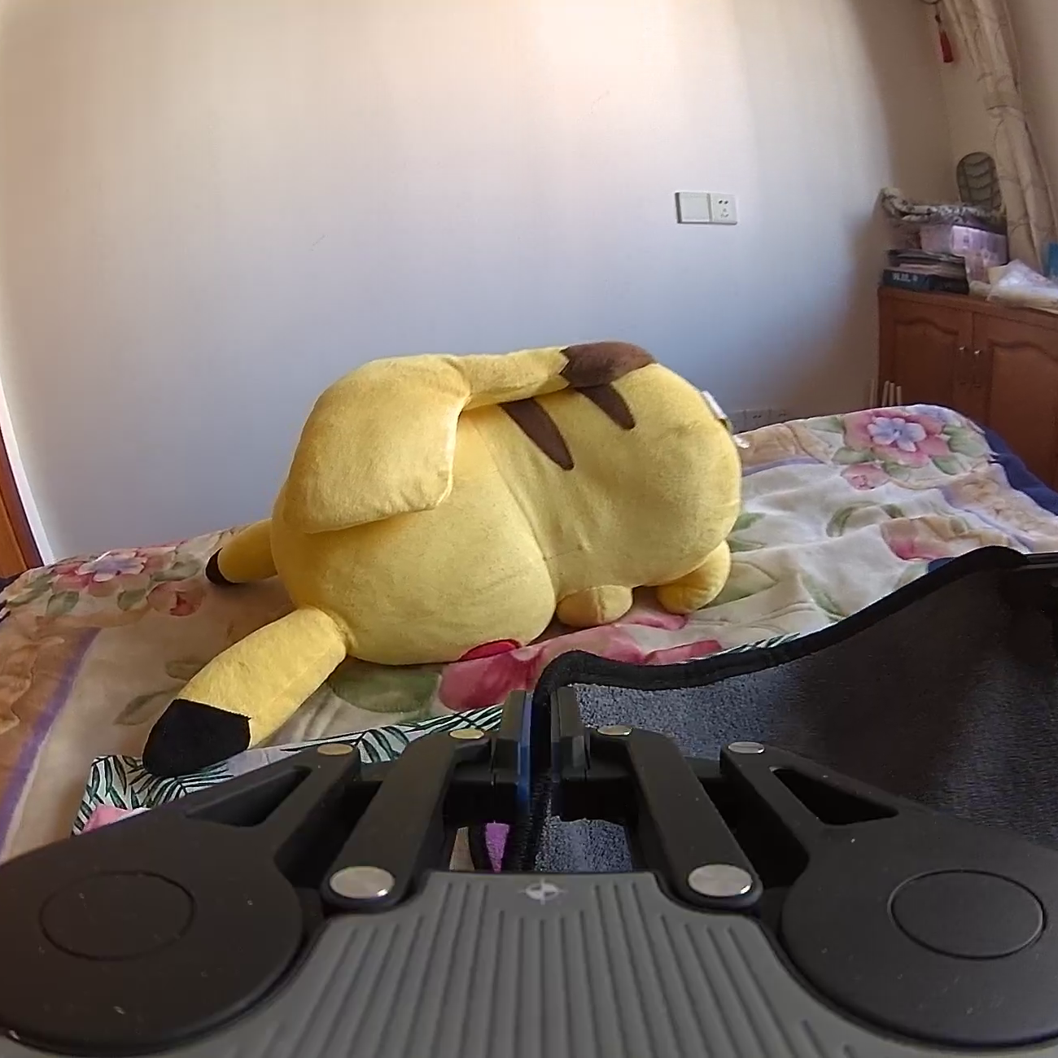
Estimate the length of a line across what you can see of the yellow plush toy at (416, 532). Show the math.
Real size ≈ 22.5 cm
Endpoints: (364, 366), (457, 659)
Apparent size = √((457 - 364)² + (659 - 366)²) = 307 px
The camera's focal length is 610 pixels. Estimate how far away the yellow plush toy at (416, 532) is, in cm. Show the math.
Distance = focal length · real size / apparent size = 610 · 22.5 / 307 = 44.7 cm
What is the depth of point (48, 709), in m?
0.365
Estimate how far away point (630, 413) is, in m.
0.456
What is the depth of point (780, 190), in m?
1.314
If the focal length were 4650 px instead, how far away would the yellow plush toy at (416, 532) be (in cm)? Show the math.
Distance = focal length · real size / apparent size = 4650 · 22.5 / 307 = 340.8 cm
